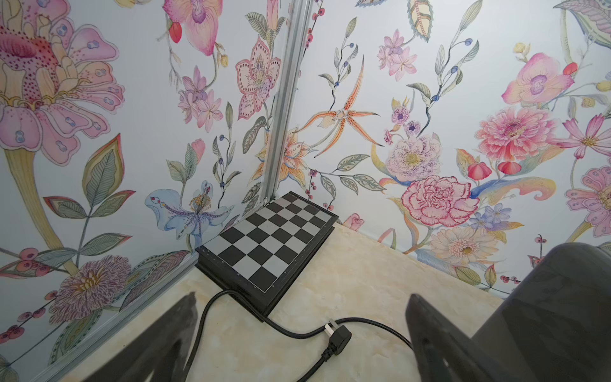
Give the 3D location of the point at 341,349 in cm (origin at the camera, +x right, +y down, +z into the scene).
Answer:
(5.7, 22.1, 31.0)

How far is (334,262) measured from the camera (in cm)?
47.9

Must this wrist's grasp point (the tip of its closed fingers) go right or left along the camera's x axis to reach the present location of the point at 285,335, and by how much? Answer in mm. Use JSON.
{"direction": "left", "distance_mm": 25}

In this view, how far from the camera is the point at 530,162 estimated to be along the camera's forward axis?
439 mm

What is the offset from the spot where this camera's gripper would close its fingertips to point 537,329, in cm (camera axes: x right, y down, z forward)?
(19.4, 6.0, 8.1)

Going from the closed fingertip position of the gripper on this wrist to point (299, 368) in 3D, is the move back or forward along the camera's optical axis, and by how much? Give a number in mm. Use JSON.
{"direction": "forward", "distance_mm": 192}

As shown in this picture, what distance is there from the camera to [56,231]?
235 millimetres

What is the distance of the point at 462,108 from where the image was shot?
1.479 feet

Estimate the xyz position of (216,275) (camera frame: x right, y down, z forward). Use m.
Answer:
(-0.146, 0.142, 0.363)

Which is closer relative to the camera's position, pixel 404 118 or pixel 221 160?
pixel 221 160

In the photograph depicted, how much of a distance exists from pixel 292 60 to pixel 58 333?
1.975 feet

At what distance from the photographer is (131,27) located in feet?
0.761

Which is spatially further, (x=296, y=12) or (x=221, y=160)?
(x=296, y=12)

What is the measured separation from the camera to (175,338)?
78mm

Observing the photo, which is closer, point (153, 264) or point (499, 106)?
point (153, 264)

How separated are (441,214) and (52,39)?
2.254 feet

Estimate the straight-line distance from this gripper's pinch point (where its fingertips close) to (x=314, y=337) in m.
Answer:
0.285

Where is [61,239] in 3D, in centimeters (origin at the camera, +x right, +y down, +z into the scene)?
(-27.3, 5.7, 24.2)

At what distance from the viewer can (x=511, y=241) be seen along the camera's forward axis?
494 millimetres

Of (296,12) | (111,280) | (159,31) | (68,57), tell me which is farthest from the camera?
(296,12)

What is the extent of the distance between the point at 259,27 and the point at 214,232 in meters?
0.421

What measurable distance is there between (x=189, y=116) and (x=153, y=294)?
0.294m

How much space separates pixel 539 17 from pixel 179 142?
2.111 ft

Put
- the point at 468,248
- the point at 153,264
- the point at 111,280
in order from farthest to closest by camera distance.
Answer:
the point at 468,248 > the point at 153,264 > the point at 111,280

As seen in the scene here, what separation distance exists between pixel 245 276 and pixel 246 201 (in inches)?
10.84

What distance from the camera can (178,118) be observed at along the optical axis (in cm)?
32.1

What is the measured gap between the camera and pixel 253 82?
450 mm
